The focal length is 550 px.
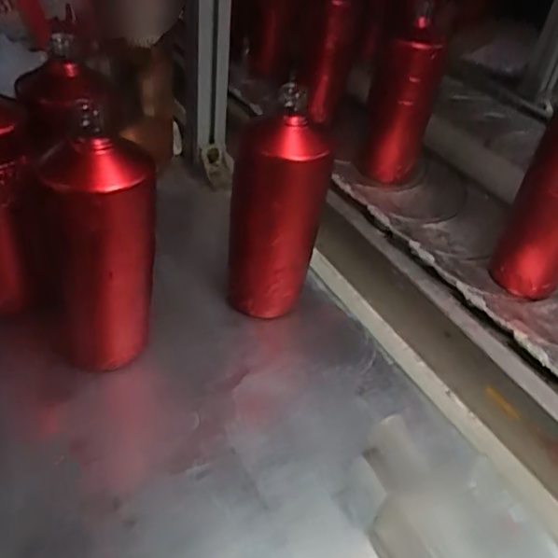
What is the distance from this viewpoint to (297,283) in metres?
0.54

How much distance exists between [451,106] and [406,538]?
0.87 metres

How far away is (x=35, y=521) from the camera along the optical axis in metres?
0.36

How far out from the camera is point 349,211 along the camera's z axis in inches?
26.86

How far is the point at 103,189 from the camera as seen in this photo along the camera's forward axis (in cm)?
35.5

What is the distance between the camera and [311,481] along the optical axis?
16.41 inches

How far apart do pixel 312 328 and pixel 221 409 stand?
0.13 meters

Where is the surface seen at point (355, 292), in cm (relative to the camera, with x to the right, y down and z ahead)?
(9.1, 1.6, 64.9)

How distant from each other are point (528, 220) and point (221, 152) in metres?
0.41

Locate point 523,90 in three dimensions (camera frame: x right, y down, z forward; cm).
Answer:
(51.6, -39.6, 115.6)

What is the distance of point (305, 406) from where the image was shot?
1.553ft

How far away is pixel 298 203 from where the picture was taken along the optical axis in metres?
0.47

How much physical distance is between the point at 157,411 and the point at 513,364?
314 millimetres

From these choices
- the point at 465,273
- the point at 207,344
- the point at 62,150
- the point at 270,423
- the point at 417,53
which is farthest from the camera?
the point at 417,53

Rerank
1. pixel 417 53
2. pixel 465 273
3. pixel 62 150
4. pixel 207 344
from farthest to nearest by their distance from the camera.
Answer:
pixel 417 53 → pixel 465 273 → pixel 207 344 → pixel 62 150

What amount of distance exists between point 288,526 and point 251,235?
242mm

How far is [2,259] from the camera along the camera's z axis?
569mm

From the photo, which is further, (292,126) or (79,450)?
(292,126)

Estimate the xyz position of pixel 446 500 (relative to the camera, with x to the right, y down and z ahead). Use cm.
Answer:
(11.4, 15.0, 37.2)

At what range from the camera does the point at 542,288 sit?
586 millimetres

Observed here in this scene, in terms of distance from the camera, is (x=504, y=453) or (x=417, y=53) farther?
(x=417, y=53)

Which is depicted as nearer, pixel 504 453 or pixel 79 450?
pixel 79 450

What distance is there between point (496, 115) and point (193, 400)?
2.874 feet
